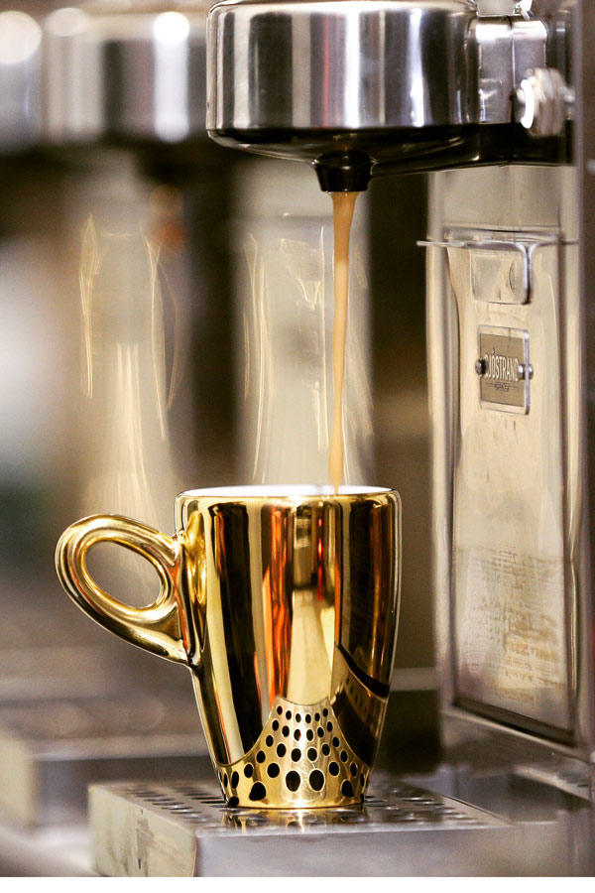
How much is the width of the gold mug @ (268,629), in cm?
It measures about 9.2 cm.
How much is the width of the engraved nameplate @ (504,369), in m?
0.015 m
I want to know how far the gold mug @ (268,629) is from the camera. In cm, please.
Estimated at 61.1 cm.
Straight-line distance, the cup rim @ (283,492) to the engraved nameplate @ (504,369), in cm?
I'd say 7.6 cm.
